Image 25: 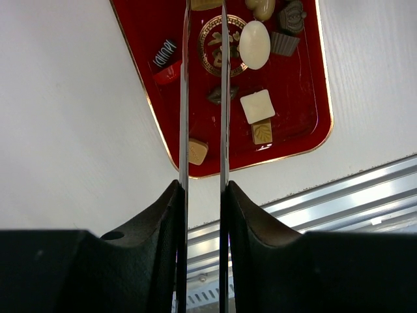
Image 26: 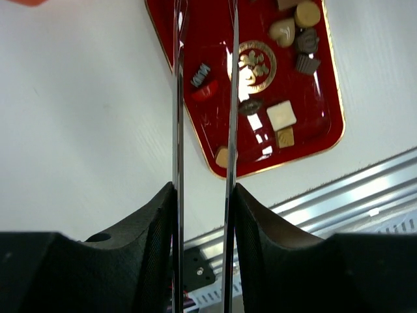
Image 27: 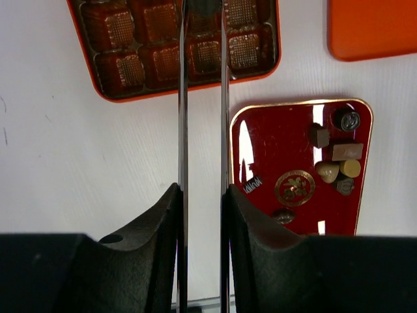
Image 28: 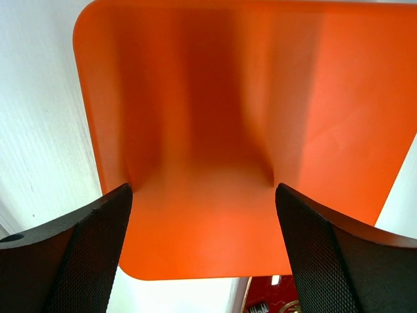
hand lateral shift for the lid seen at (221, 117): right 10 millimetres
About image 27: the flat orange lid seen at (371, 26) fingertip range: 271 millimetres
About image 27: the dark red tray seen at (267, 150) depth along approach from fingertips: 134 millimetres
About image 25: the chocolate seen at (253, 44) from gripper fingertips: 147 millimetres
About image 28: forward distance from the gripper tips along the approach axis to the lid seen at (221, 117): 21 millimetres
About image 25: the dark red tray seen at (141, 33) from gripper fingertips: 174 millimetres
